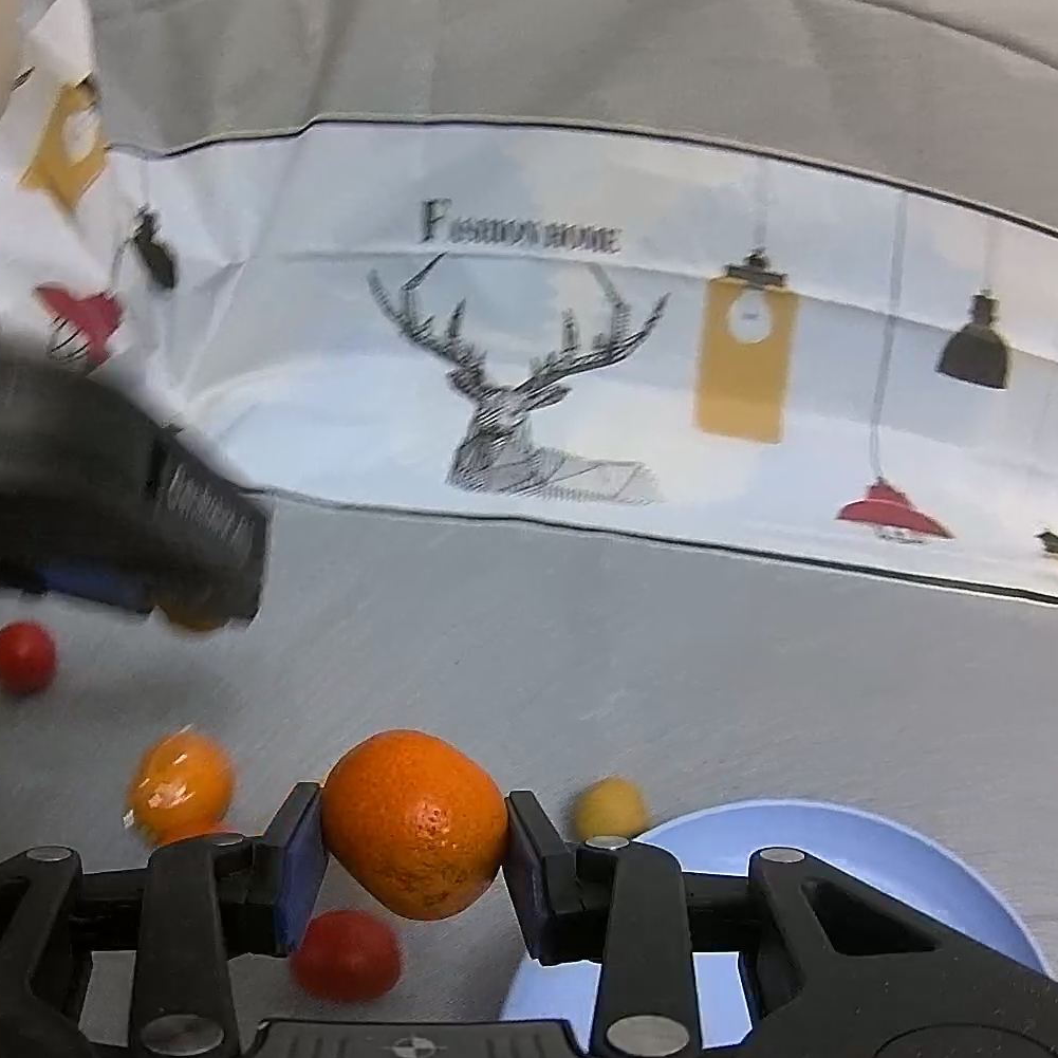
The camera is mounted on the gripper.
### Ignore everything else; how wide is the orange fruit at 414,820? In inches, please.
roughly 1.3 inches

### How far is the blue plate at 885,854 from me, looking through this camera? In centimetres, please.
roughly 23.5 centimetres

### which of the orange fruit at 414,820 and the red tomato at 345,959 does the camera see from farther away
the red tomato

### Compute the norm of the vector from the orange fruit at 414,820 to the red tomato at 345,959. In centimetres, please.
roughly 12.0 centimetres

